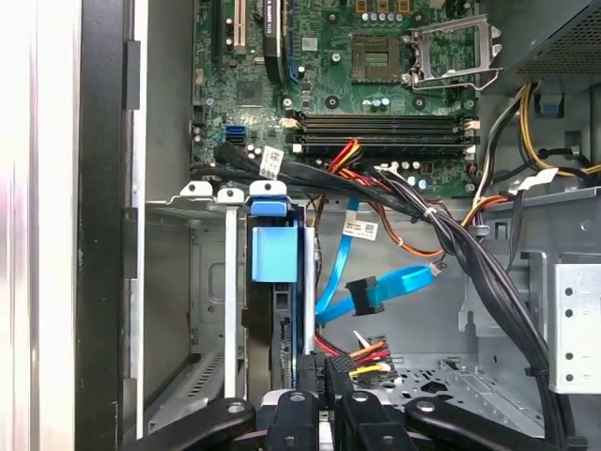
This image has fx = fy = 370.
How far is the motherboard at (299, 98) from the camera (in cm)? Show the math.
Actual span: about 24.5 cm
Endpoints: (193, 98), (476, 98)
Span in the image = 476 - 193 = 283 px
Depth = focal length * actual span / span in the image = 370 * 24.5 / 283 = 32.0 cm
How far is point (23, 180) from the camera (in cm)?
33.7
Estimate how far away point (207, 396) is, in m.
0.22
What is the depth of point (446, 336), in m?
0.33
